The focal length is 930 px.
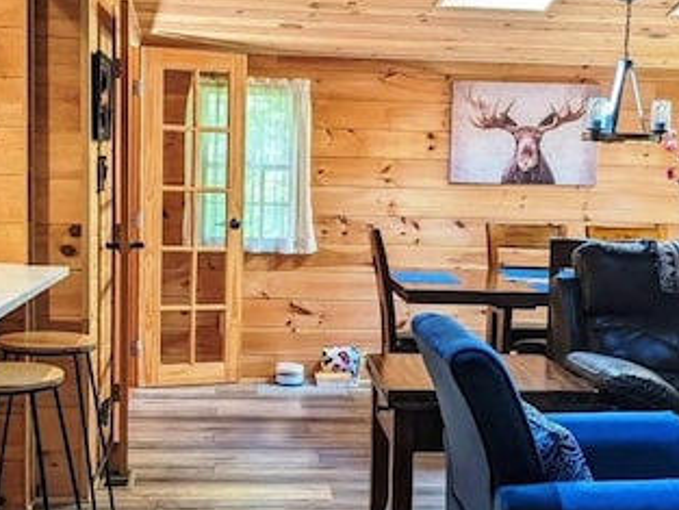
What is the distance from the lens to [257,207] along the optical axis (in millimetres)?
5877

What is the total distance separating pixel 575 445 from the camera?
215 centimetres

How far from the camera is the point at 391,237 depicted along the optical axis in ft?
20.0

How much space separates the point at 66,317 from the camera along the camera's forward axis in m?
3.46

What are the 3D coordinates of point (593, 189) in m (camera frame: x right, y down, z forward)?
(1.70, -0.44, 6.23)

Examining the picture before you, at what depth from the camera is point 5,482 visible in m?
3.35

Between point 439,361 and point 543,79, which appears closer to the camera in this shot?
point 439,361

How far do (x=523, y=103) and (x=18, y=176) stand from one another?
3.71 metres

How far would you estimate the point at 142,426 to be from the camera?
184 inches

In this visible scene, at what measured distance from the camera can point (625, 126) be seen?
6.10 m

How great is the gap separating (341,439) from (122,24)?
2186 millimetres

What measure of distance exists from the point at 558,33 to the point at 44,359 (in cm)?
362

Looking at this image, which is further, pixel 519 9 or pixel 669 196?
pixel 669 196

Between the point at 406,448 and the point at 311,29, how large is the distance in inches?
126

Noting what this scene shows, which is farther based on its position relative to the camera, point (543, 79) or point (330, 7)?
point (543, 79)

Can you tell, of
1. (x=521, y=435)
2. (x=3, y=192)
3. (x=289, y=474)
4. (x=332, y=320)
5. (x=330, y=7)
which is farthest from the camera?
(x=332, y=320)

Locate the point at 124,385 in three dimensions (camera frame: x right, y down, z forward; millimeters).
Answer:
(-888, 538, 3837)

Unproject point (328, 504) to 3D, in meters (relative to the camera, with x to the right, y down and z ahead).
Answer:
(-0.04, 0.97, 3.60)

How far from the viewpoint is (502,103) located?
239 inches

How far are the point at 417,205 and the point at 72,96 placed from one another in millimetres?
3057

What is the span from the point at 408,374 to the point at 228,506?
3.23 ft

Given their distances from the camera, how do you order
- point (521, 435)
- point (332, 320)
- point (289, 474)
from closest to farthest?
1. point (521, 435)
2. point (289, 474)
3. point (332, 320)

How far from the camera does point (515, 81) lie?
608 centimetres
